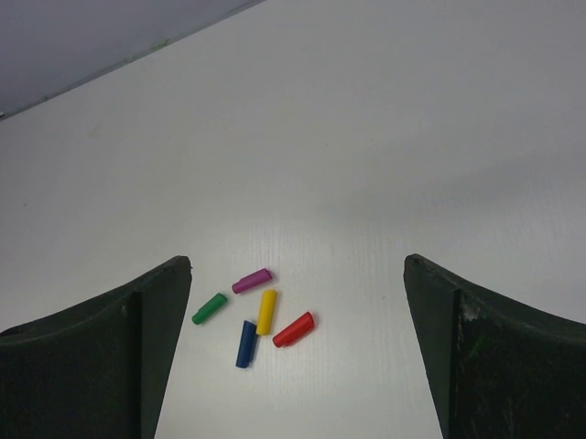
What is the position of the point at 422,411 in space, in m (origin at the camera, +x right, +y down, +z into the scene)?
(0.090, 0.136, 0.259)

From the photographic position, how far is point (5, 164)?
66.1cm

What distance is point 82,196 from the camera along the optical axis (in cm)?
52.3

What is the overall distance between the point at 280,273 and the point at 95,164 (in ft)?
1.22

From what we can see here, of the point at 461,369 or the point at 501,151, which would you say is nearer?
the point at 461,369

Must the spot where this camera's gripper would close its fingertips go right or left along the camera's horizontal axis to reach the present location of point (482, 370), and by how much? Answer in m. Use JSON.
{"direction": "right", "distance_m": 0.046}

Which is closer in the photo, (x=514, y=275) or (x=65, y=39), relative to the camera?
(x=514, y=275)

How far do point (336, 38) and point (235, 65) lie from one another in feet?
0.46

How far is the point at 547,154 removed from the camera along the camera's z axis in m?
0.27

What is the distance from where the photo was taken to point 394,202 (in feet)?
1.04

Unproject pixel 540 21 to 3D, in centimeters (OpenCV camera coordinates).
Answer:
(20.9, -17.6, 30.7)

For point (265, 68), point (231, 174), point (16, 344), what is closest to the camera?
point (16, 344)

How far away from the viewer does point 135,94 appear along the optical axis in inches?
21.54

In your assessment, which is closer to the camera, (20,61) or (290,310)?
(290,310)

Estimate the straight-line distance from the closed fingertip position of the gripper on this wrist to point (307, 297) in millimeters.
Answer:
183

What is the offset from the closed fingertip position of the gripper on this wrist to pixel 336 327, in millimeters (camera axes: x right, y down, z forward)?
(33, 72, 155)

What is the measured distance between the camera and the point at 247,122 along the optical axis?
0.42 m

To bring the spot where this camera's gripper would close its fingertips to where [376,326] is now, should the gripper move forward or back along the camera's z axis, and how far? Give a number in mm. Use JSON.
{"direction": "forward", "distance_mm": 142}

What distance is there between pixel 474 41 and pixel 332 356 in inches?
12.26

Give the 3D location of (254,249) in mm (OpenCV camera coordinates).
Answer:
(-46, 25, 365)

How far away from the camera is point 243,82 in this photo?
0.45 m

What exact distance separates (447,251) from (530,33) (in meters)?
0.21

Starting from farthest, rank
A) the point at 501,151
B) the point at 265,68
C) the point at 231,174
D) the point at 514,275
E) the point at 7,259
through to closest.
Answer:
the point at 7,259 → the point at 265,68 → the point at 231,174 → the point at 501,151 → the point at 514,275

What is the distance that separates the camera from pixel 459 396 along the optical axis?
0.326 feet

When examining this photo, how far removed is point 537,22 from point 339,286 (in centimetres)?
28.7

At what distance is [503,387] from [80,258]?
0.53 metres

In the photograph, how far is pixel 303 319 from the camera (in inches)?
12.19
